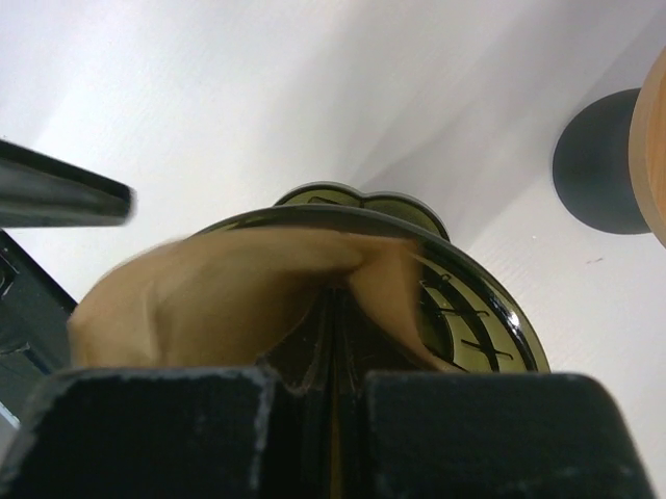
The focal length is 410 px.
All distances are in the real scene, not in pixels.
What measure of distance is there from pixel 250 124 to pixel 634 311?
0.988ft

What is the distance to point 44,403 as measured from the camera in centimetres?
3.2

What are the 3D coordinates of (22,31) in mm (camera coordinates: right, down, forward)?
(-257, -180, 329)

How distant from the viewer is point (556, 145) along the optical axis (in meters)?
0.269

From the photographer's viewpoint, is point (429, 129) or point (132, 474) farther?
point (429, 129)

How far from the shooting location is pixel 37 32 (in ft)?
1.072

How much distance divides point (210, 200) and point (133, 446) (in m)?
0.306

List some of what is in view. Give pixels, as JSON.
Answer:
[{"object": "brown paper coffee filter", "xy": [209, 296]}]

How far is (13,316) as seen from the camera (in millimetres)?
360

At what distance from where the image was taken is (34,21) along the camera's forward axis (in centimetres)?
32.6

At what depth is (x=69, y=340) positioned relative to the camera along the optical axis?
0.354m

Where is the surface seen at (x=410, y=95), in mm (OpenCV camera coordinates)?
(51, -109, 282)

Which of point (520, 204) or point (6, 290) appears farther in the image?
point (6, 290)

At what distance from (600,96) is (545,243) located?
101 millimetres

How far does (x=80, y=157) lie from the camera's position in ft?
1.097

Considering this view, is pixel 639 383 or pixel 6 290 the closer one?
pixel 639 383

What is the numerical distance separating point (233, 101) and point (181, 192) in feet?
0.270

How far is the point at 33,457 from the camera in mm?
29
